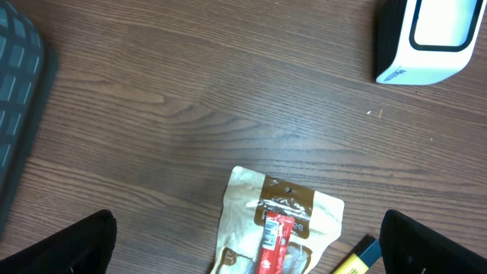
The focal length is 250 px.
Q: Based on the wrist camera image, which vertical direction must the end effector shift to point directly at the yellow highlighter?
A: down
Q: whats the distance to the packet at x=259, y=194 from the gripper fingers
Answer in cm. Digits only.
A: 22.4
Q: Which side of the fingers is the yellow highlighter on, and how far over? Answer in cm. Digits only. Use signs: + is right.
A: 15.6
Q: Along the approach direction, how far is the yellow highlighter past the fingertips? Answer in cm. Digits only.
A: 14.5
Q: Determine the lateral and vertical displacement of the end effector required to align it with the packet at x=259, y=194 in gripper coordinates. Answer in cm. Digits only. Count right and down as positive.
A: (1.9, 13.1)
